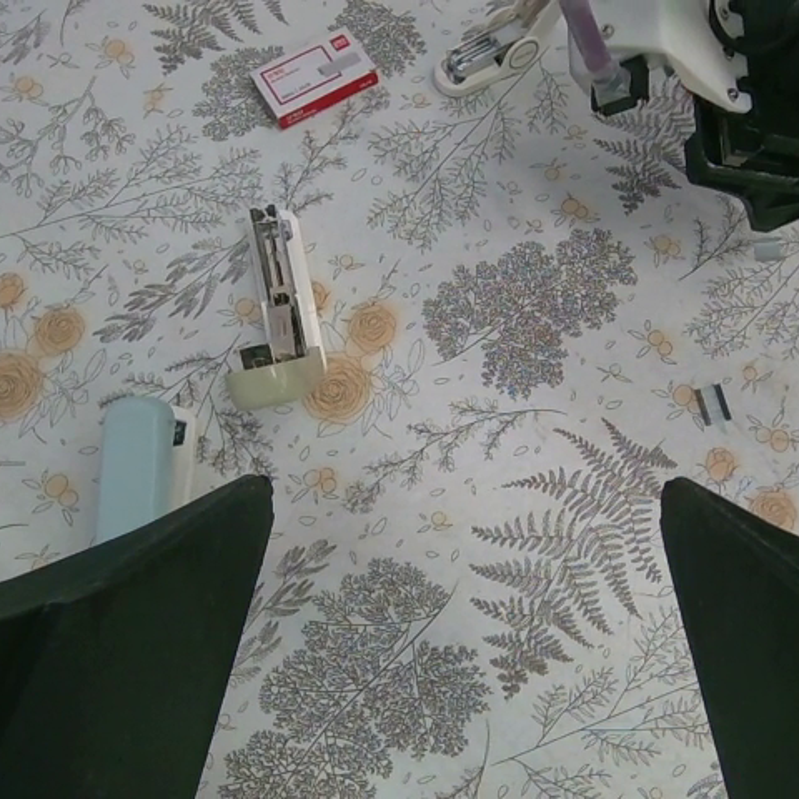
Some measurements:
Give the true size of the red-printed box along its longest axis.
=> 6.6 centimetres.
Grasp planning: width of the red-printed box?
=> 3.9 centimetres.
